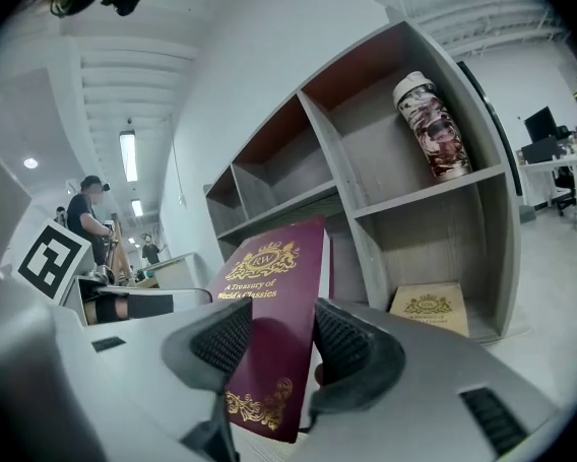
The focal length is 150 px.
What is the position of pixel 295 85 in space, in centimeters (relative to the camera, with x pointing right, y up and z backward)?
(2.3, 47.0, -38.0)

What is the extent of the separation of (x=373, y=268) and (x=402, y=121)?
12.67 inches

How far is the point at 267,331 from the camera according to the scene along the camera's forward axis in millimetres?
110

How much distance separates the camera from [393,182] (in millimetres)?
295

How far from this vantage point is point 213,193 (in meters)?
0.661

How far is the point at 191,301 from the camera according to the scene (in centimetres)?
11.7

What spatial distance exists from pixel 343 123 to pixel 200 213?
47.15 inches

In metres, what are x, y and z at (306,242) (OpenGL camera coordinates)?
(0.019, -0.012, -0.159)

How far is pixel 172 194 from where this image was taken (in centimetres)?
175.0

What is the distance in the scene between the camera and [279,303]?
0.123 metres

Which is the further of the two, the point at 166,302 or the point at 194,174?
the point at 194,174

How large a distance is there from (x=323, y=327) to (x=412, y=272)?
0.353 meters

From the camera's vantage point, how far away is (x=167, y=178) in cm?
182.5

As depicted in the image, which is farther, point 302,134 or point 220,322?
point 302,134

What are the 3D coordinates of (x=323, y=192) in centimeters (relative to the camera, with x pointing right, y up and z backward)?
(7.0, 7.7, -29.6)

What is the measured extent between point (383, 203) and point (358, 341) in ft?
0.678

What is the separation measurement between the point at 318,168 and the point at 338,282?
1.153 ft

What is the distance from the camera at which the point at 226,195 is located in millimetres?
725

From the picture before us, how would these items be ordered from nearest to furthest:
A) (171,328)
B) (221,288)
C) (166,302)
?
(171,328)
(166,302)
(221,288)

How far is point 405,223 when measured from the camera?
304 mm

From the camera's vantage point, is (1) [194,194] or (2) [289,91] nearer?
(2) [289,91]

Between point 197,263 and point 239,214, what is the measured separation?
126.8cm

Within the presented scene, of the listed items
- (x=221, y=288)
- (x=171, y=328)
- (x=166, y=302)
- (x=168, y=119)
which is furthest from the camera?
(x=168, y=119)
